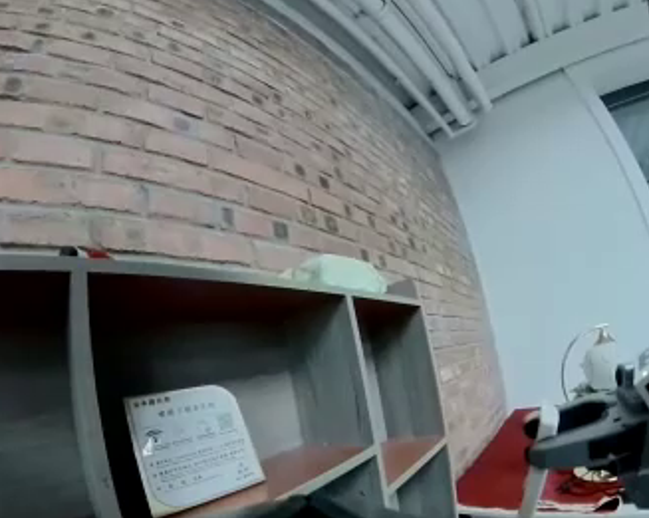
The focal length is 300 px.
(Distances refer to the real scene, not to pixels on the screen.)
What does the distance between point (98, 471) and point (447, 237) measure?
1.643 metres

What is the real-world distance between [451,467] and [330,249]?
20.96 inches

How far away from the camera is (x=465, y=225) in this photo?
2.069 m

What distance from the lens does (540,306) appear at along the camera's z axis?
1634mm

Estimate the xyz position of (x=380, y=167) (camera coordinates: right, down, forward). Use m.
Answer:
(0.204, -0.342, 1.145)

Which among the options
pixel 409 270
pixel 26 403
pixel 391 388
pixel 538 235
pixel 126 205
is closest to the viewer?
pixel 26 403

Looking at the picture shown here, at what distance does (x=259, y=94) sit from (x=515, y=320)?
1824 millimetres

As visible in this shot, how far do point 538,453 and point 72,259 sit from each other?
1.406 feet

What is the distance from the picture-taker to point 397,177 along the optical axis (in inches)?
49.92

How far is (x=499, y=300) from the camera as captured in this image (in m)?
1.803

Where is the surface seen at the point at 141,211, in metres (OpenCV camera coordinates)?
(-0.249, -0.078, 0.388)

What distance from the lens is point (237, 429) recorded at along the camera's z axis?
273 millimetres

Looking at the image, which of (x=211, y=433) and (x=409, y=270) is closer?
(x=211, y=433)

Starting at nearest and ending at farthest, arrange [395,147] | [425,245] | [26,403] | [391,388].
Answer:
[26,403] < [391,388] < [425,245] < [395,147]

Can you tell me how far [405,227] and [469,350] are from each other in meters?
0.632

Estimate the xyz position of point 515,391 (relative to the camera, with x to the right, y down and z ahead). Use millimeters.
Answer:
(1215, 752, 1579)

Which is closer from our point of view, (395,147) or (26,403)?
(26,403)

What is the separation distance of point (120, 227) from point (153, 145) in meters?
0.166

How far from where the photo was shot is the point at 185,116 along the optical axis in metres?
0.525

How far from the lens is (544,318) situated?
159.9cm

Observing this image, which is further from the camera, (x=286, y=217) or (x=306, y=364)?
(x=286, y=217)

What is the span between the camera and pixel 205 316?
1.163ft

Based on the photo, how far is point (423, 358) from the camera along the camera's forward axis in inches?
22.24
